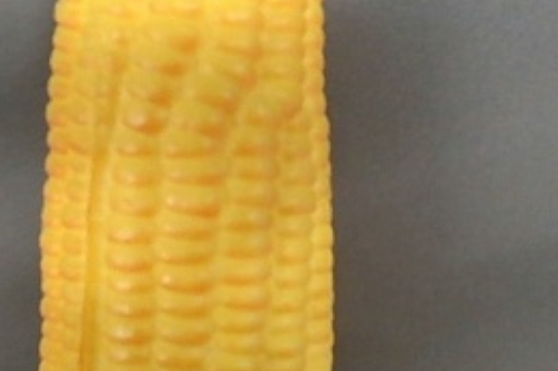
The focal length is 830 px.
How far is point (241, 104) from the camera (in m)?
0.118
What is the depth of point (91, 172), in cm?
12.1
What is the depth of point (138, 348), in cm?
12.2
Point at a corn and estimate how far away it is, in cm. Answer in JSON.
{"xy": [187, 228], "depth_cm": 11.9}
